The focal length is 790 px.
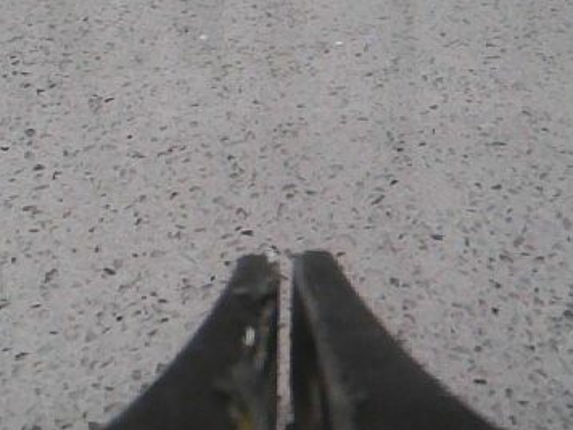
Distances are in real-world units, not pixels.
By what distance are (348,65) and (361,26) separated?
2.8cm

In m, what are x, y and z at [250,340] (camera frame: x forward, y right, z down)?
(0.091, -0.004, 0.014)

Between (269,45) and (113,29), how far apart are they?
58mm

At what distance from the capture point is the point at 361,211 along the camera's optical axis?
0.665 ft

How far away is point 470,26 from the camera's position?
0.913 ft

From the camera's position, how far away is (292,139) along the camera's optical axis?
22.7 centimetres

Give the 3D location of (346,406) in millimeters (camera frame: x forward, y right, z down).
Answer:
(74, 5, 17)

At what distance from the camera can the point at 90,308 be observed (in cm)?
18.0

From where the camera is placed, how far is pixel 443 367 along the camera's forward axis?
16.7 cm

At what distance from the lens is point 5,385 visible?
0.17 meters

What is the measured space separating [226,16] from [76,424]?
171 mm

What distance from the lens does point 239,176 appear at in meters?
0.21

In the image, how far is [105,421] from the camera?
0.16 metres

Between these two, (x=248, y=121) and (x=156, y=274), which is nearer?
(x=156, y=274)

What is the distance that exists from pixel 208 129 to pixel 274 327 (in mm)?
135

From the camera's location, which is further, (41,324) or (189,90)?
(189,90)

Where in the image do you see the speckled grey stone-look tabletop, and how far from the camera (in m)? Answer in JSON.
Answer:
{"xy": [248, 41], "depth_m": 0.272}

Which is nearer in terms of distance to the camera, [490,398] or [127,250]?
[490,398]
